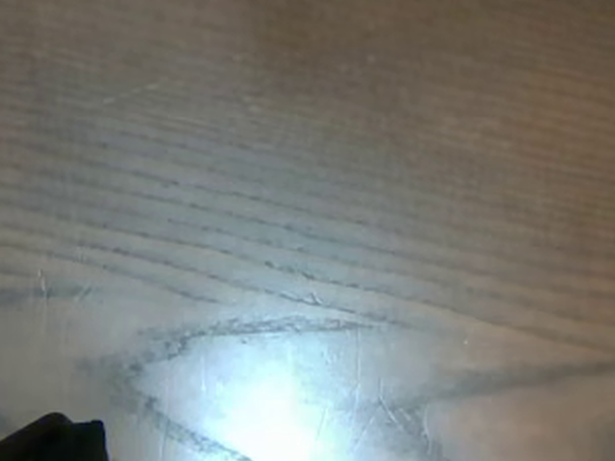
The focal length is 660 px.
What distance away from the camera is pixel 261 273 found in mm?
247

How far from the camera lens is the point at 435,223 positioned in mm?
243

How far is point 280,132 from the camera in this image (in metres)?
0.232

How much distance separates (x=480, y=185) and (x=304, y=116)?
0.069 meters

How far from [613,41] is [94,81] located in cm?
18.2

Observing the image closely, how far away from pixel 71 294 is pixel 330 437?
0.375 ft

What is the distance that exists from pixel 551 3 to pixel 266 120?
10.8cm

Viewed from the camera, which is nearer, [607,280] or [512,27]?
[512,27]

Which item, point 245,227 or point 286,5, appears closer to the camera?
point 286,5

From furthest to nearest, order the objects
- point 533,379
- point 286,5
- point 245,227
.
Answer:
point 533,379 → point 245,227 → point 286,5

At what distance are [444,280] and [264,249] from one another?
0.228ft

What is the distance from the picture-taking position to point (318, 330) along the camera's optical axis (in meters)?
0.254

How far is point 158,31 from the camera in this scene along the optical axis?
0.222 metres

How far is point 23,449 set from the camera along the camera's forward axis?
0.085 metres

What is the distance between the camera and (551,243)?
24.7 centimetres

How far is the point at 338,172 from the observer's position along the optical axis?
237mm

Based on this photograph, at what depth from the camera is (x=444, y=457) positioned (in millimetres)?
272

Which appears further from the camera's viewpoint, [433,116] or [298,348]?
[298,348]

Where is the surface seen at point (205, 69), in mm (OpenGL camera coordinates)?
(-34, 54, -225)

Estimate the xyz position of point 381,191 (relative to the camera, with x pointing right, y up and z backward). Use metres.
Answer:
(0.027, 0.014, -0.239)

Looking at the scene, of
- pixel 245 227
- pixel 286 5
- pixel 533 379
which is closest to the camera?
pixel 286 5

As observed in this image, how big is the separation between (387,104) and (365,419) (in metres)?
0.126

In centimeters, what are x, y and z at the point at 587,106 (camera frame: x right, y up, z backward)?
(10.3, 4.6, -23.2)
